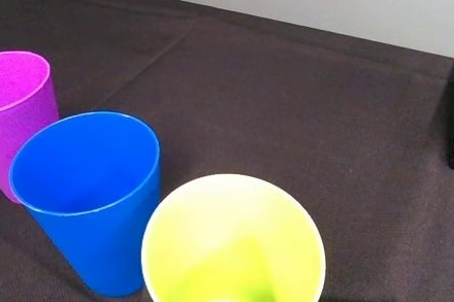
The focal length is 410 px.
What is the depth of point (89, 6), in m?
0.49
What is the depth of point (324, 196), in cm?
25.7
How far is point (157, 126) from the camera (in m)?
0.32
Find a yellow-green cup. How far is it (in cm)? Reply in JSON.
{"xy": [233, 253], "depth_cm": 17.0}
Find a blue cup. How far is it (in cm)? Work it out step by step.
Location: (85, 175)
Edge pixels: (85, 113), (85, 282)
Size in pixels = 282 - 113 = 169 px
Real size ~ 8.5 cm
Depth = focal length * real size / size in pixels = 410 * 8.5 / 169 = 20.6 cm
